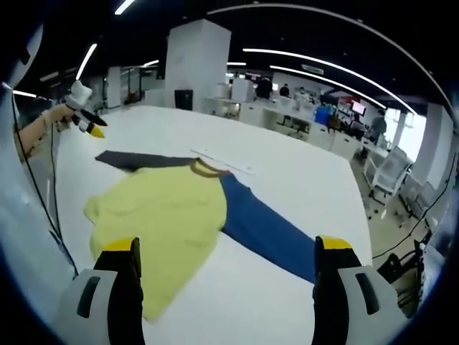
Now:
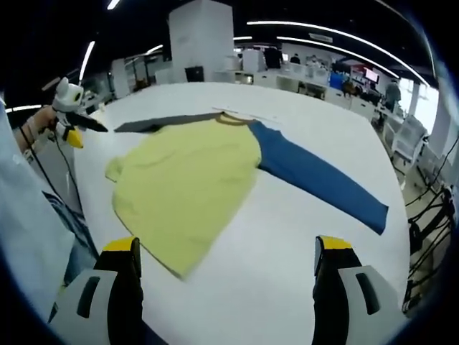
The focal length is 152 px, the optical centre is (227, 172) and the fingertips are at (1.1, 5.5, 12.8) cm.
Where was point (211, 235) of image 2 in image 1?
[173, 292]
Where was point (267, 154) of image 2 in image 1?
[232, 216]
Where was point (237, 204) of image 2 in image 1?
[196, 267]
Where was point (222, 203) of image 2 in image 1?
[183, 265]
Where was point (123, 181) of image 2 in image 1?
[100, 226]
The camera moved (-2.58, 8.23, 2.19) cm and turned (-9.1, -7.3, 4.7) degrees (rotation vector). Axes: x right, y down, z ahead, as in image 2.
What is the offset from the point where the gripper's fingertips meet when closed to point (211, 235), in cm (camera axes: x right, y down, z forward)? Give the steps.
Same point in image 1: (173, 292)
Lens distortion: too large to triangulate
Depth by eye ≈ 19.3 cm
Right of the camera ≈ -2.0 cm
Down from the camera ≈ 8.5 cm
From the fingertips = (right, down, depth) − fingertips = (-2.0, 8.5, 19.3) − (1.1, 5.5, 12.8) = (-3.1, 3.0, 6.5) cm
Between the fingers? no
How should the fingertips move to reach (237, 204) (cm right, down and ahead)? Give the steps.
Same point in image 1: (196, 267)
Lens distortion: too large to triangulate
Depth by eye ≈ 23.1 cm
Right of the camera = (x − centre x) × depth / focal length = (237 − 227) × 23.1 / 152 = 1.5 cm
Down from the camera = (y − centre y) × depth / focal length = (204 − 172) × 23.1 / 152 = 4.9 cm
From the fingertips = (right, down, depth) − fingertips = (1.5, 4.9, 23.1) − (1.1, 5.5, 12.8) = (0.4, -0.6, 10.3) cm
Between the fingers? no
